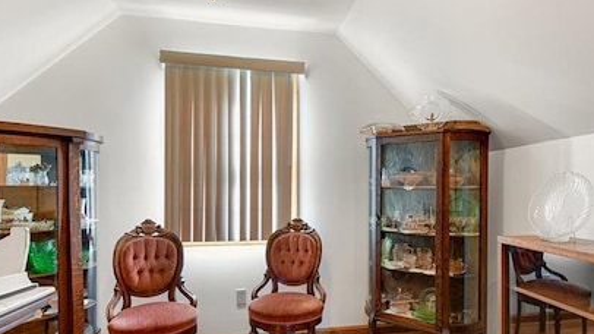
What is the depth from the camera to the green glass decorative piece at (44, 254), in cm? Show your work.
Opposite edges: (43, 239), (43, 275)
Actual size across the view ≈ 22.6 cm
Apparent size = 275 − 239 = 36 px
Focal length ≈ 390 px
Depth = focal length × actual size ÷ apparent size = 390 × 22.6 ÷ 36 = 244.8 cm
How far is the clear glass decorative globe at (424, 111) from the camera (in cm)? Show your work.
Opposite edges: (429, 94), (429, 128)
Actual size across the view ≈ 24.8 cm
Apparent size = 128 − 94 = 34 px
Depth = focal length × actual size ÷ apparent size = 390 × 24.8 ÷ 34 = 284.5 cm
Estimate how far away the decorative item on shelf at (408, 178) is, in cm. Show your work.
Opposite edges: (396, 177), (424, 177)
Actual size across the view ≈ 21.4 cm
Apparent size = 424 − 396 = 28 px
Depth = focal length × actual size ÷ apparent size = 390 × 21.4 ÷ 28 = 298.1 cm
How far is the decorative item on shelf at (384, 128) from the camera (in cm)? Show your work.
Opposite edges: (359, 131), (404, 126)
Actual size across the view ≈ 34.2 cm
Apparent size = √((404 − 359)² + (131 − 126)²) = 45 px
Depth = focal length × actual size ÷ apparent size = 390 × 34.2 ÷ 45 = 296.4 cm
